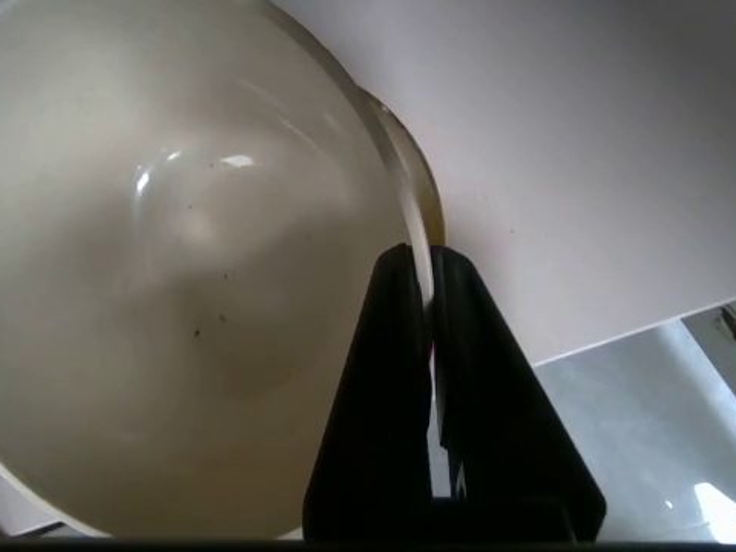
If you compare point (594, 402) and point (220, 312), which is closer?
point (220, 312)

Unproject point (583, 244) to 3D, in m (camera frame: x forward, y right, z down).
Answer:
(0.166, 0.072, -0.011)

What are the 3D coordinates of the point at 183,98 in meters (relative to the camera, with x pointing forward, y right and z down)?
(0.162, -0.059, -0.057)

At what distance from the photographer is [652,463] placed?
1.670 feet

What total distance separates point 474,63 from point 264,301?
118 mm

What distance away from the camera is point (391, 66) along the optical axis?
0.19 m

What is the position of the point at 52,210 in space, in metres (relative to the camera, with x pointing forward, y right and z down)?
(0.169, -0.104, -0.022)

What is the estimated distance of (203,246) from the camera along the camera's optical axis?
183 millimetres

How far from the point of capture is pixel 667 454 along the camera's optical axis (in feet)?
1.66

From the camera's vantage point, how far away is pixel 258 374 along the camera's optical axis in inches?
7.16

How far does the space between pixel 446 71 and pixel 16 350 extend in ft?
0.58

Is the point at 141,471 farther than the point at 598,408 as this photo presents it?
No

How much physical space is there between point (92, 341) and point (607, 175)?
0.605ft

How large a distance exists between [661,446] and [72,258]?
555 mm

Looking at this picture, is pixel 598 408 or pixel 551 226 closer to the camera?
pixel 551 226

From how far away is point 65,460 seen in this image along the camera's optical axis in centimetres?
15.9

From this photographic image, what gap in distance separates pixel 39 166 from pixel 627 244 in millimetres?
191

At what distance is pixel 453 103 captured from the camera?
7.33 inches

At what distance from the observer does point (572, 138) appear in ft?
0.56

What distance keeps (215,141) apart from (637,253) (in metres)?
0.14

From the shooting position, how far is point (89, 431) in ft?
0.55
